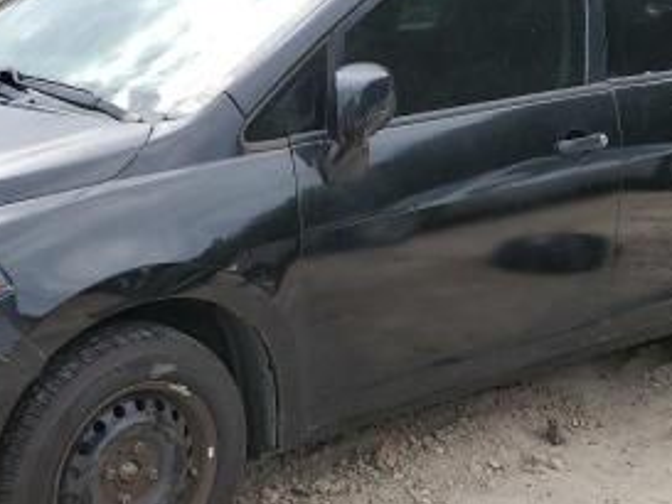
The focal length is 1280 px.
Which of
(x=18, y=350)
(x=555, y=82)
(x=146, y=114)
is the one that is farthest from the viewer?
(x=555, y=82)

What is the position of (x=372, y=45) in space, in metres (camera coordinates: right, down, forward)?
(0.10, -0.56, 3.52)

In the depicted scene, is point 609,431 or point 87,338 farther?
point 609,431

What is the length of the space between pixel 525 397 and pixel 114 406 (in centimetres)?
207

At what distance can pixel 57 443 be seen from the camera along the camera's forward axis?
2.90m

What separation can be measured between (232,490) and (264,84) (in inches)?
41.9

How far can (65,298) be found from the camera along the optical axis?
9.29 feet

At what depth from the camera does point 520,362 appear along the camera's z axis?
4.00 m

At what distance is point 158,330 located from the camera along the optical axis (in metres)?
3.06

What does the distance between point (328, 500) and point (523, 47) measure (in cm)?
148

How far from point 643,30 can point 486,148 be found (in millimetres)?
895

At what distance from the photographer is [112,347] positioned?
296 centimetres

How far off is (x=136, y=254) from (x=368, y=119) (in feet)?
2.39

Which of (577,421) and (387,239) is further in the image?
(577,421)

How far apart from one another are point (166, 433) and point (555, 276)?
1.44m

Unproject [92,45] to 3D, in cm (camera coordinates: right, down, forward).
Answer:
(-71, -60, 372)

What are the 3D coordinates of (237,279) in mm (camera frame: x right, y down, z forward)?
(-245, 67, 3170)

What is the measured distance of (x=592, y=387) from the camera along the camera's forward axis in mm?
4870

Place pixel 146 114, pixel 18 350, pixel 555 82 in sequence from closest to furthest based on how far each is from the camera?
pixel 18 350, pixel 146 114, pixel 555 82

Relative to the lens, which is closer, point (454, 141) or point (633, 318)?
point (454, 141)

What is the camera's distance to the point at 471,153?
3705mm

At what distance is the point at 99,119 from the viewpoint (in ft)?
10.7

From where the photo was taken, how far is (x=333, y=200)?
337cm
